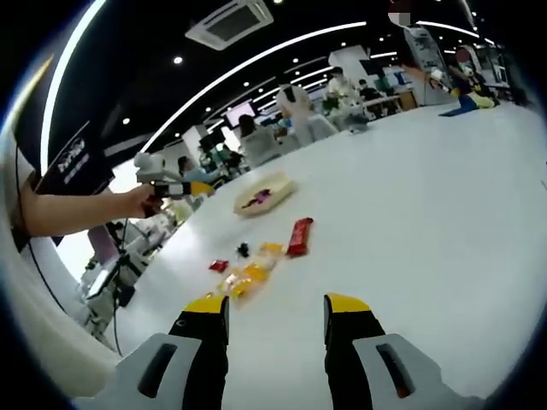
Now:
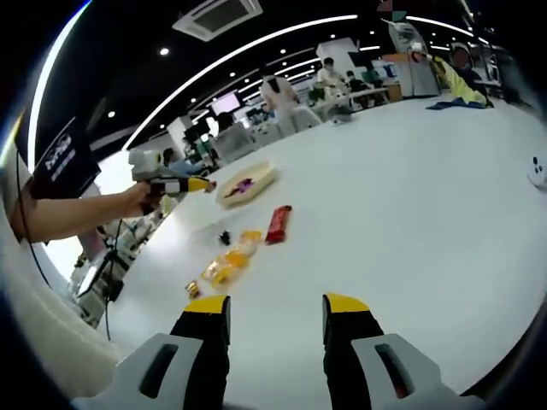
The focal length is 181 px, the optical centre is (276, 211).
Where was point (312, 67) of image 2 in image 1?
[325, 76]
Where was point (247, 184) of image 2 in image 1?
[265, 194]
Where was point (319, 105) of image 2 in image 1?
[333, 114]
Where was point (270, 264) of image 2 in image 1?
[291, 279]
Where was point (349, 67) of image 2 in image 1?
[361, 75]
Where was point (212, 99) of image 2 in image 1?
[227, 108]
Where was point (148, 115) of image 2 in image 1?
[163, 123]
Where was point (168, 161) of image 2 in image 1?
[183, 169]
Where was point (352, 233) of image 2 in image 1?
[377, 247]
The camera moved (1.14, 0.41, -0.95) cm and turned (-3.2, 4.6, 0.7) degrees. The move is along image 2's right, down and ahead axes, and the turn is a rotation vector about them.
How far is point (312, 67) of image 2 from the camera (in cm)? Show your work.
In image 1: (325, 76)
Lens distortion: too large to triangulate
Estimated depth ~ 472.0 cm
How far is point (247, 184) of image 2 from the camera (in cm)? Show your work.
In image 1: (265, 194)
Lens distortion: small
Corrected for the turn = (265, 194) rotated by (3.2, -4.6, -0.7) degrees = (250, 184)
Shift in x = 250 - 247 = 3 px, too small to triangulate
Estimated depth ~ 52.8 cm
